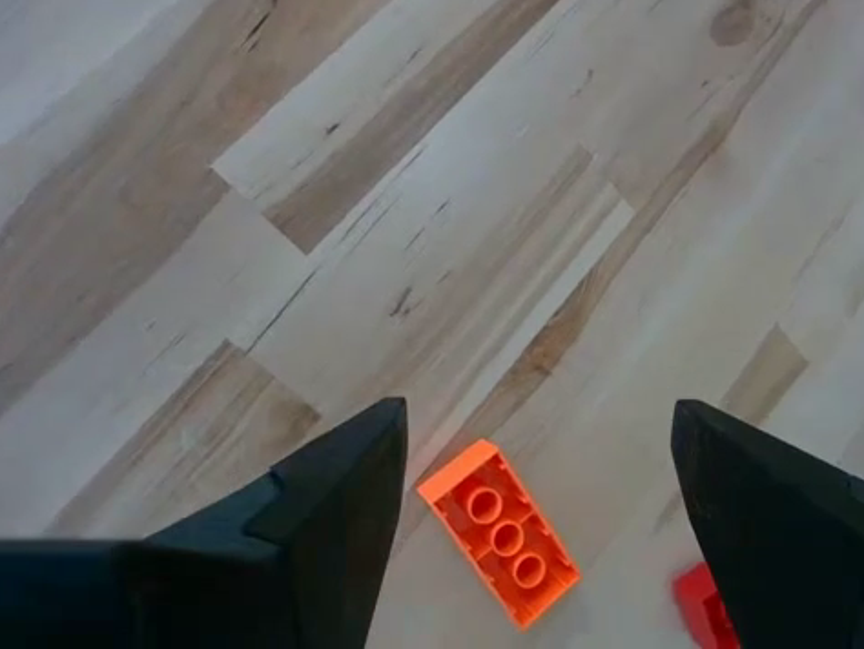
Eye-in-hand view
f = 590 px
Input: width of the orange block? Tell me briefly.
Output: I'd estimate 3.1 cm.
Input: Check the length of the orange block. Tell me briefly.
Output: Looks like 6.7 cm.
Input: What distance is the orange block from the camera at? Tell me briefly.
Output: Maybe 21.5 cm.
